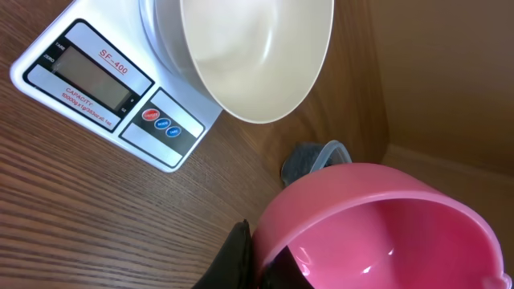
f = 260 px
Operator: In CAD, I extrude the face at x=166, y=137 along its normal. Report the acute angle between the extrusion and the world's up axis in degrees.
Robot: About 7°.
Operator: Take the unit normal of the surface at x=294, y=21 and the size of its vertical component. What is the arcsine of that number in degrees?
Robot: About 17°.
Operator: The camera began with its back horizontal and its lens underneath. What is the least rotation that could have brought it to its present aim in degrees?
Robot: About 51°.
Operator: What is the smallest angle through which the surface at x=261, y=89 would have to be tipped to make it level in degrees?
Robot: About 69°.
